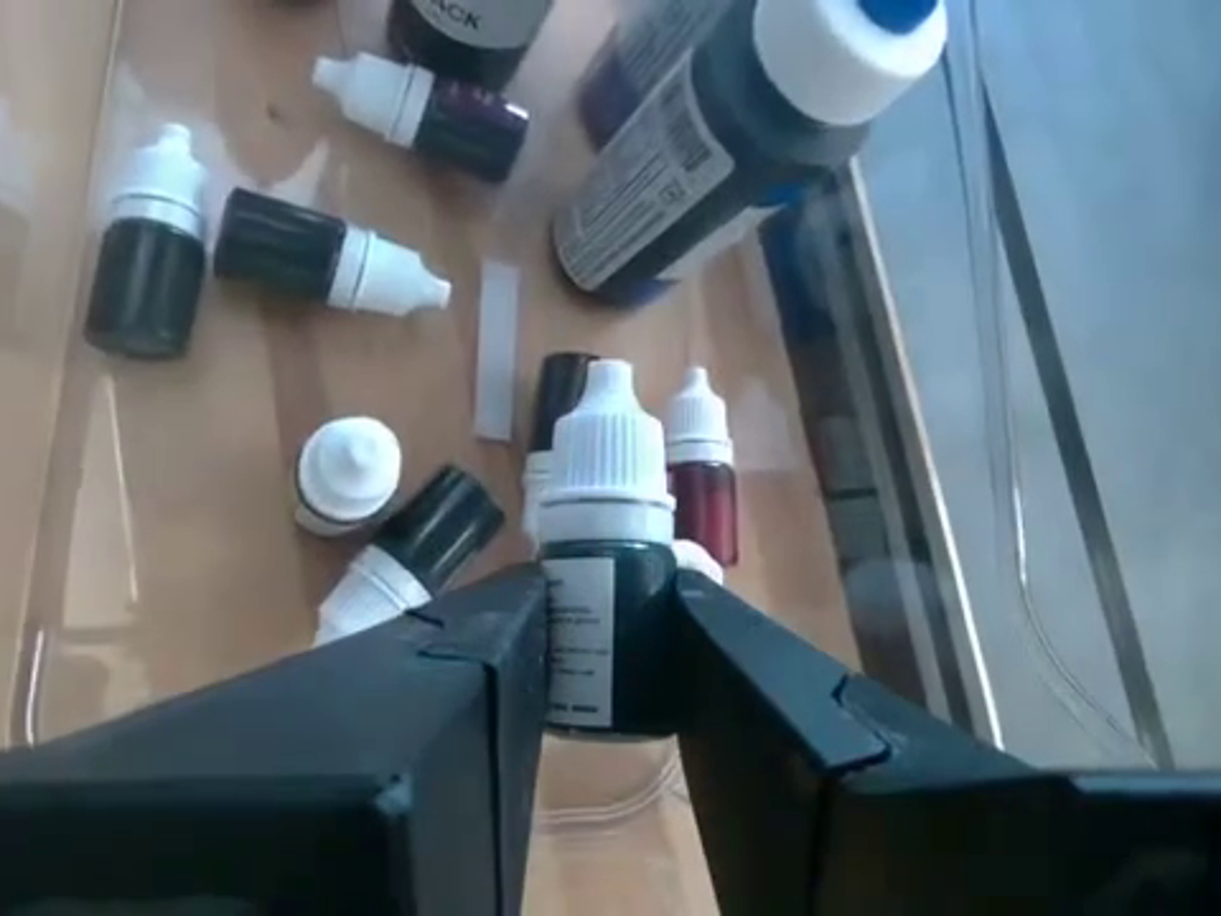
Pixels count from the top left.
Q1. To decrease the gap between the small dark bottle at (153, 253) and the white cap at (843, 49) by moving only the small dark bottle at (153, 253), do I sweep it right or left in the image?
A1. Right

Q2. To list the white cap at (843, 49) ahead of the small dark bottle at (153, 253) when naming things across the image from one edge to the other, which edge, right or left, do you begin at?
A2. Right

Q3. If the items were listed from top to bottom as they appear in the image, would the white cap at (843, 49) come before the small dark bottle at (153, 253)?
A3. Yes

